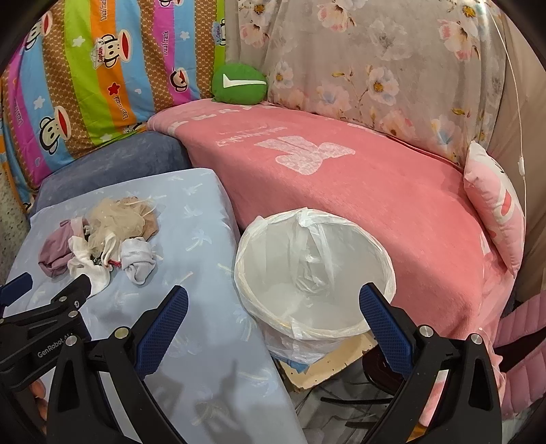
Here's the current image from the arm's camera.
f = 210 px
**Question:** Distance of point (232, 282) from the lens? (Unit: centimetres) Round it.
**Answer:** 29 centimetres.

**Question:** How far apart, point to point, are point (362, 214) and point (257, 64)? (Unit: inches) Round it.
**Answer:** 49 inches.

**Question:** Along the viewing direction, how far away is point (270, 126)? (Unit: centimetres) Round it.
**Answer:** 73 centimetres.

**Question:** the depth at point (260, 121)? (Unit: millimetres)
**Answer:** 782 millimetres.

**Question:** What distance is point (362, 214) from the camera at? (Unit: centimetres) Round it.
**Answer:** 37 centimetres.

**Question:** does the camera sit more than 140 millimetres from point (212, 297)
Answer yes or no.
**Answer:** Yes.

